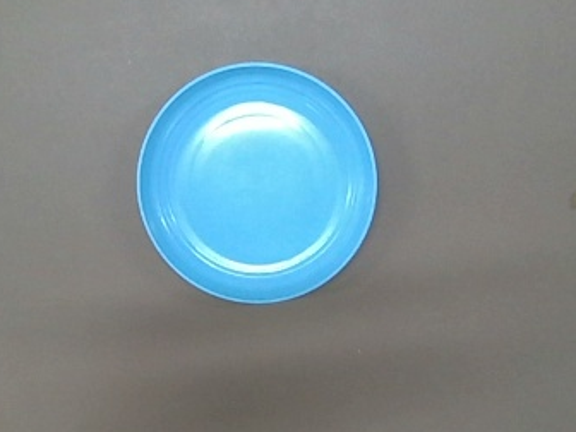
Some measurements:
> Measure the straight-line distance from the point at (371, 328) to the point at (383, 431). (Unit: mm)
The distance is about 98 millimeters.
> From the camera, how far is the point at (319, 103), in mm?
About 554 millimeters from the camera.
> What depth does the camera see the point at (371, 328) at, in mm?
589 millimeters.
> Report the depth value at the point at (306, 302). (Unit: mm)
Close to 586 millimeters.
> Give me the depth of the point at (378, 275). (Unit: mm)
It's 584 millimeters away.
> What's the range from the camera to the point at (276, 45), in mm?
Depth: 561 millimeters.
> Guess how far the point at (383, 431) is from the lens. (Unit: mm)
Depth: 599 millimeters.
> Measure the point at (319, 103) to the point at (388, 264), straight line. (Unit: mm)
Approximately 151 millimeters.
